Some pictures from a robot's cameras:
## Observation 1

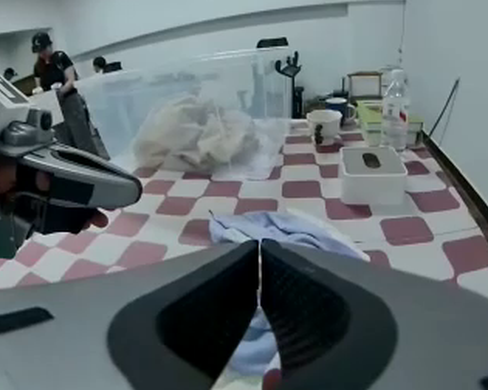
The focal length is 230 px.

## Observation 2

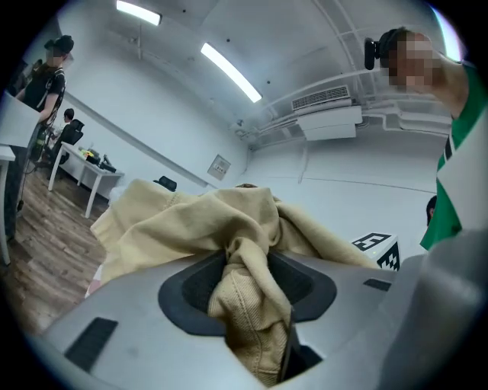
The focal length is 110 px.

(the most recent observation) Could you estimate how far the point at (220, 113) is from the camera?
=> approximately 257.7 centimetres
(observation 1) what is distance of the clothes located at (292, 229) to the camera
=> approximately 35.5 centimetres
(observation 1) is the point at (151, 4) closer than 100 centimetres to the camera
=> no
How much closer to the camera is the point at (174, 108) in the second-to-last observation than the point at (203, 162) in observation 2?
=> 214.4 centimetres
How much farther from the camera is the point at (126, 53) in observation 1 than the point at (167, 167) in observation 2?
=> 89.0 centimetres
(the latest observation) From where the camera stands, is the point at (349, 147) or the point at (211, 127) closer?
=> the point at (349, 147)
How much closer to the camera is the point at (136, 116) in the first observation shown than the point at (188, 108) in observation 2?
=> 156.7 centimetres
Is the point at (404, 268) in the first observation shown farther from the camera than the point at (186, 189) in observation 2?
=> no
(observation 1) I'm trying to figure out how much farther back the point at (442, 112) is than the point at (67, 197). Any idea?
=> approximately 135.0 centimetres
